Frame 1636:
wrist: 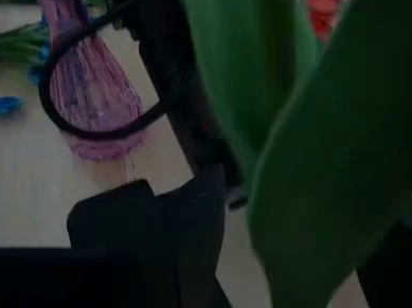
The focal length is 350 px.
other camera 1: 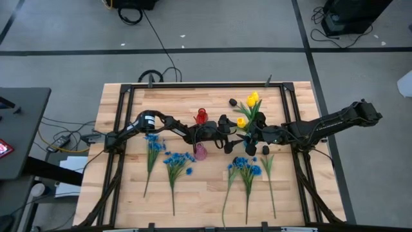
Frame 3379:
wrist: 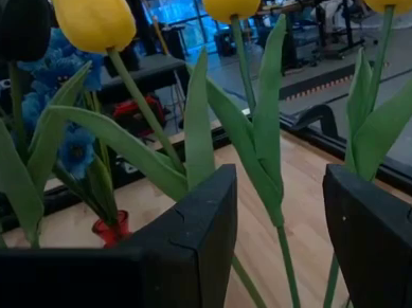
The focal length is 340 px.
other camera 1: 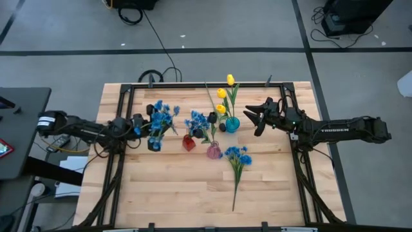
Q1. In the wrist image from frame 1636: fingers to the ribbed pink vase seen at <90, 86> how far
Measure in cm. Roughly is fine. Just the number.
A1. 19

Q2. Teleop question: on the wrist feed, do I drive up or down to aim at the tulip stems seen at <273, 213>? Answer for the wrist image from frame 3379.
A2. down

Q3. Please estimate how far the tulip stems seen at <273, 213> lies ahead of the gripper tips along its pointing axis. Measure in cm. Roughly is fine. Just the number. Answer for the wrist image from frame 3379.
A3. 6

